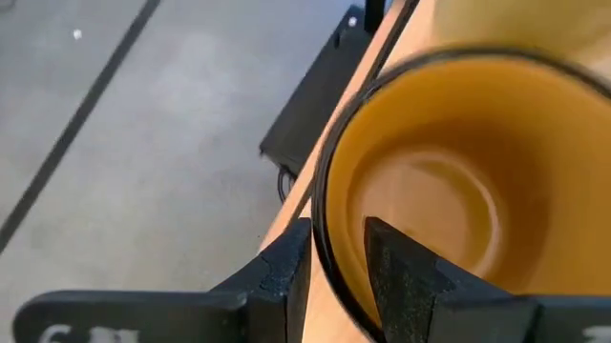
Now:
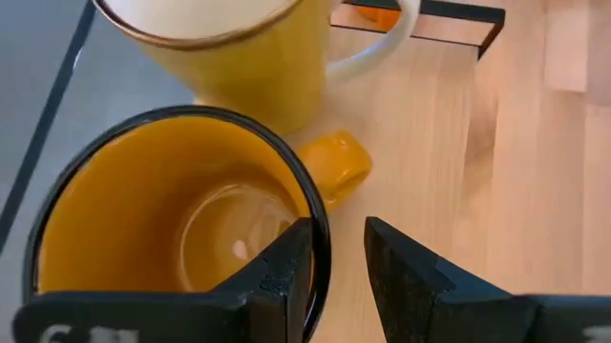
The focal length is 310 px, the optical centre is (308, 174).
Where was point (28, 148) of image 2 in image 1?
[105, 64]
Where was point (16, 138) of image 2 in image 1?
[97, 53]
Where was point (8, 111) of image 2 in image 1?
[95, 26]
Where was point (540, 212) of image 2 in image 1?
out of view
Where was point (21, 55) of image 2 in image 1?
out of view
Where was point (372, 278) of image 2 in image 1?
on the gripper
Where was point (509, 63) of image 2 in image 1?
out of view
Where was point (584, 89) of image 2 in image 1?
out of view
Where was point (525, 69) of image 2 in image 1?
out of view
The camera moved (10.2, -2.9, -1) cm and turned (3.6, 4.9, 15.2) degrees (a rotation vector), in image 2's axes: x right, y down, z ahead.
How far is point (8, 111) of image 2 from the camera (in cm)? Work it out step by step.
In image 1: (95, 26)
Lens distortion: small
With the camera's turn undone = (95, 26) rotated by (-3.6, -4.9, -15.2) degrees = (28, 106)
Shift in x = 28 − 8 = 20 px
Pixels from centre = 28 − 308 = -280 px
Depth = (focal length × move right − pixels from centre × move ahead) ÷ shift = (310 × 10.2 − (-280) × (-1)) ÷ 20 = (3162 − 280) ÷ 20 = 2882 ÷ 20 = 144.1 cm
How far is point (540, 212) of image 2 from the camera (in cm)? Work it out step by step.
In image 1: out of view, so can't triangulate
Depth ≈ 32.6 cm
